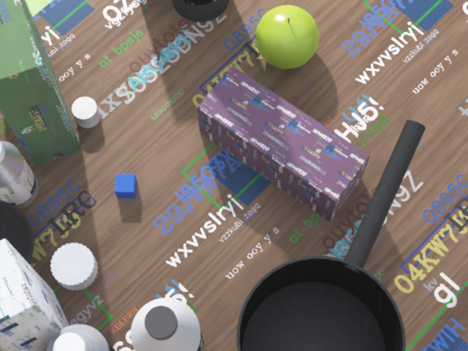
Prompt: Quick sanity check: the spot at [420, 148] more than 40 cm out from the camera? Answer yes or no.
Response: Yes.

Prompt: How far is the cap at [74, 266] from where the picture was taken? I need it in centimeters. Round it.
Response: 95

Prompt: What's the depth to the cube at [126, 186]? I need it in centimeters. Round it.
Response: 99

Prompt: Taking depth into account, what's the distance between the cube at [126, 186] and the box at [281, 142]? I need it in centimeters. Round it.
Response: 19

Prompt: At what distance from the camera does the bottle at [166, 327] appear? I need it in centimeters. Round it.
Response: 78

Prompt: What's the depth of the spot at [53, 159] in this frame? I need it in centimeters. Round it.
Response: 102

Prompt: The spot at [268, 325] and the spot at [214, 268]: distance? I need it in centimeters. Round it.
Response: 9

